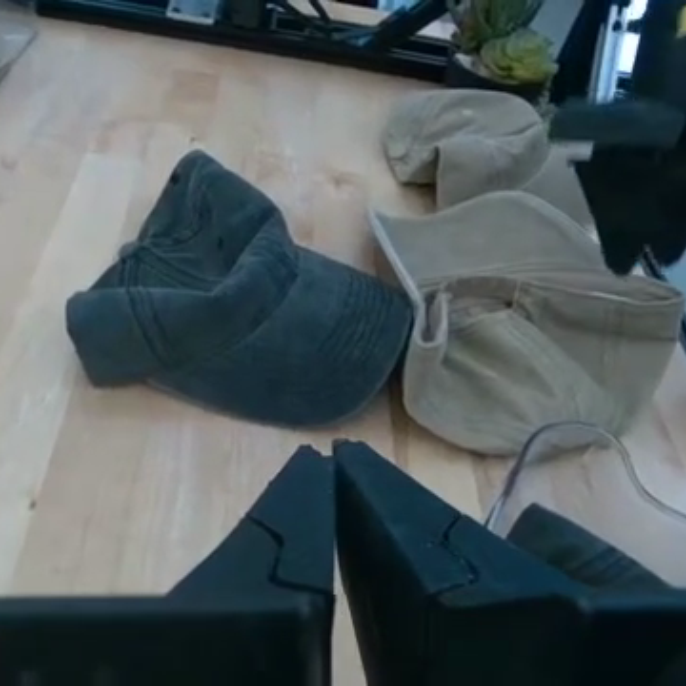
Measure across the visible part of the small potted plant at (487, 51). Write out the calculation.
Physical size ≈ 9.3 cm
Edges: (452, 51), (551, 51)
Apparent size = 551 - 452 = 99 px
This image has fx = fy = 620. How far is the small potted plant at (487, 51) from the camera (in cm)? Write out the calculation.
Depth = focal length × physical size / apparent size = 620 × 9.3 / 99 = 58.2 cm
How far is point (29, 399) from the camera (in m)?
0.345
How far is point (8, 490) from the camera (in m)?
0.310
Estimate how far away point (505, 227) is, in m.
0.469
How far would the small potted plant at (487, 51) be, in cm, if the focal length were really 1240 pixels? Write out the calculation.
Depth = focal length × physical size / apparent size = 1240 × 9.3 / 99 = 116.5 cm
